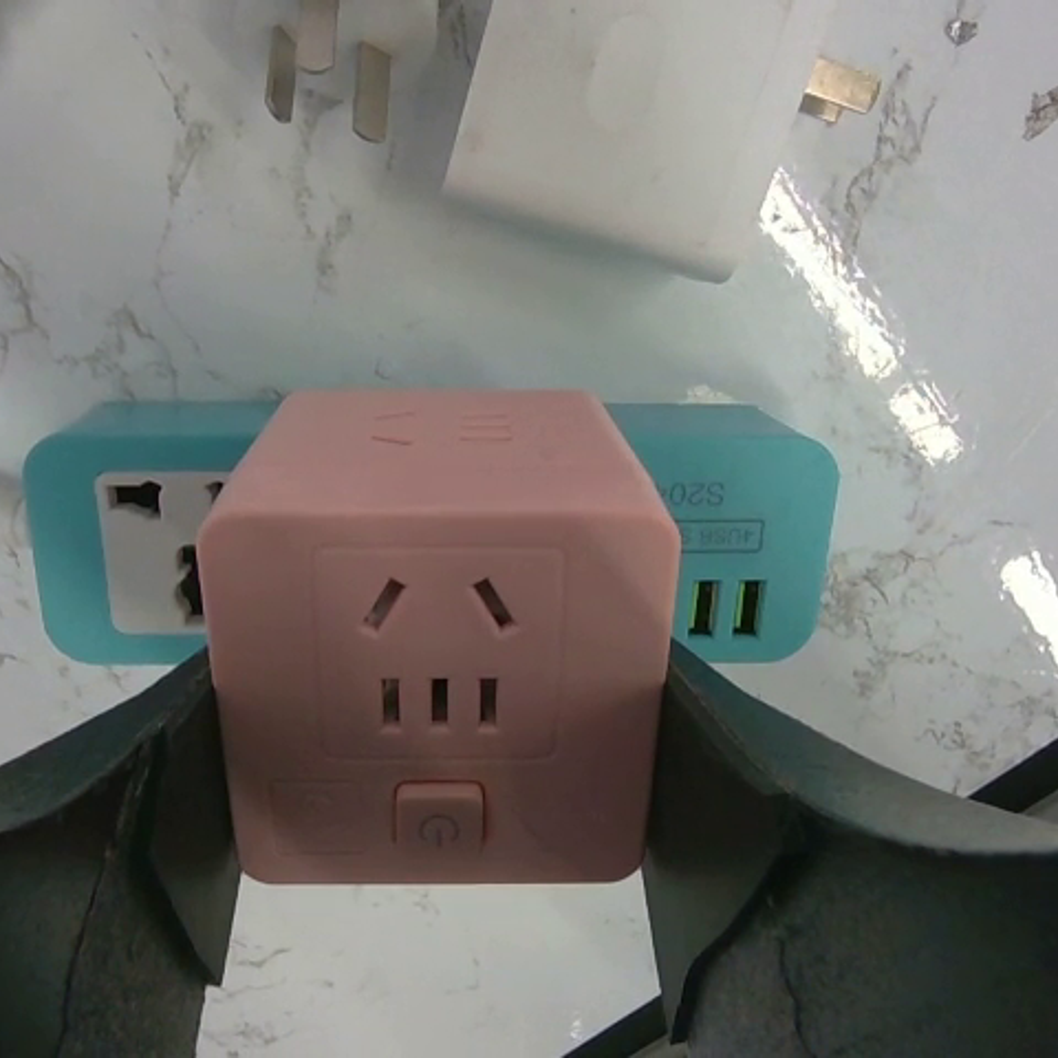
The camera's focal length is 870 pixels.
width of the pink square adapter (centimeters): 6
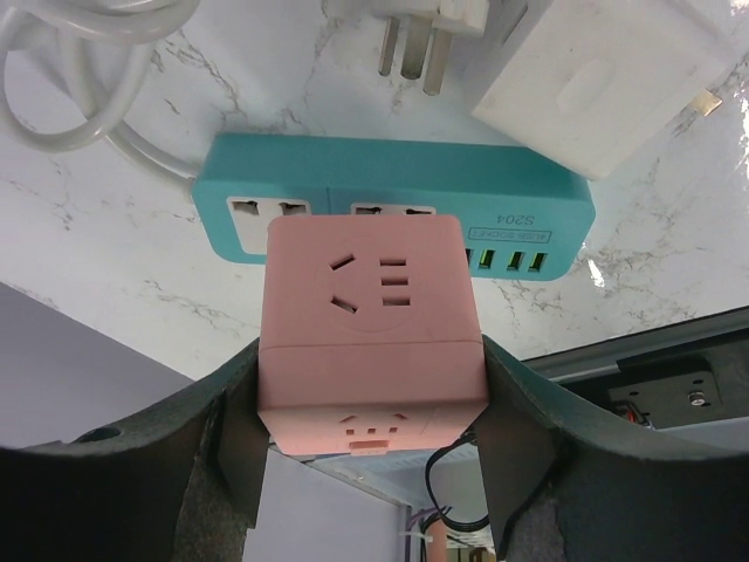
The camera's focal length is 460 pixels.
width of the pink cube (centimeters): 6
